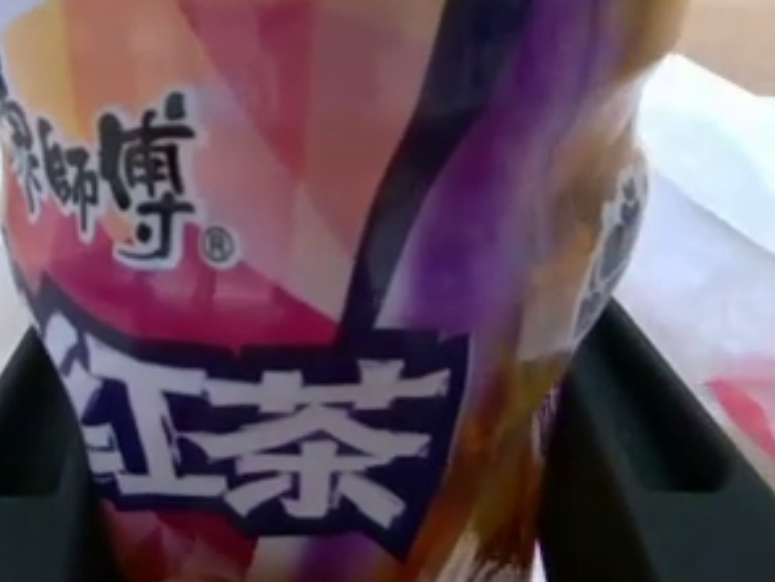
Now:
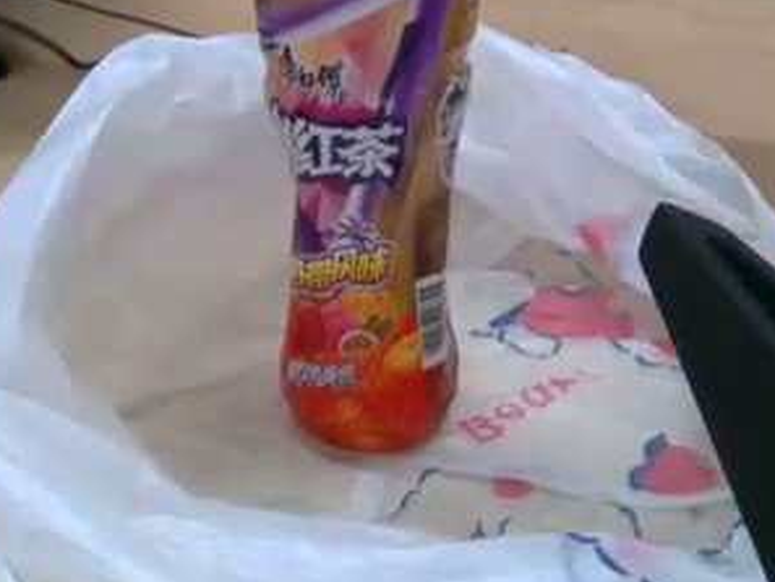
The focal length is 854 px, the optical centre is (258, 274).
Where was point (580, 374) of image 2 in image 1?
out of view
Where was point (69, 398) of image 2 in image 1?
out of view
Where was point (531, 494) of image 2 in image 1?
out of view
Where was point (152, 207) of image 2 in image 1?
out of view
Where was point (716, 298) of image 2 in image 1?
on the gripper
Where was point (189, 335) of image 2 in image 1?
out of view
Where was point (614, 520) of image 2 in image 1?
out of view
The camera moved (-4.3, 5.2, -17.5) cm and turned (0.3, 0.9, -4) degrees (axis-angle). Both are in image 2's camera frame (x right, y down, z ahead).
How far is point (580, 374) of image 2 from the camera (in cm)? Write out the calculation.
In image 1: out of view, so can't triangulate
Depth: about 34.3 cm
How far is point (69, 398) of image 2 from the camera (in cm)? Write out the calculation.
In image 1: out of view, so can't triangulate
Depth: about 25.6 cm
